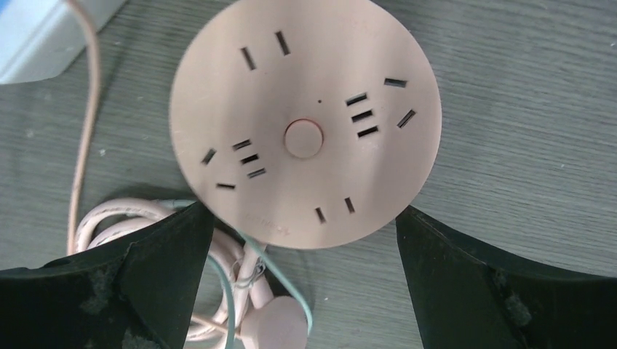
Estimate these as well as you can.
Which way should the gripper move sideways to get away from the white power strip, left or right? right
To line up with the plug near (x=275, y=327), does the gripper go right or left? left
In this photo, which way must the white power strip travel vertically to reach the plug: up or down? down
How does the plug compare with the white power strip in distance from the camera? Answer farther or closer. farther
